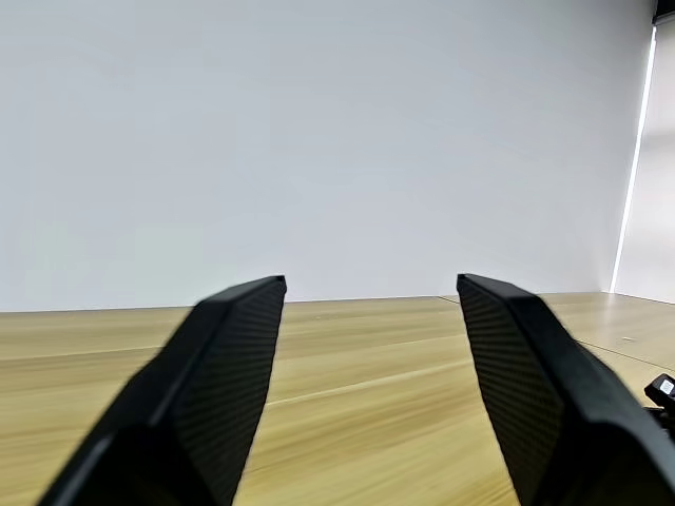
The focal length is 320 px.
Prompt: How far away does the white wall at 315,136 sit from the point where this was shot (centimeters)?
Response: Estimated at 65.7 centimeters.

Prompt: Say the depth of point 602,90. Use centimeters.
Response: I'd estimate 101.0 centimeters.

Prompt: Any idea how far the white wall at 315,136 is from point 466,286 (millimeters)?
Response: Roughly 636 millimeters in a straight line.

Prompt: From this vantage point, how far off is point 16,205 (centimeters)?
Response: About 46.6 centimeters from the camera.

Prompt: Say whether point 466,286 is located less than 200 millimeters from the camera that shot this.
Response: yes

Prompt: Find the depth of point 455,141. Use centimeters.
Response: Roughly 81.2 centimeters from the viewpoint.

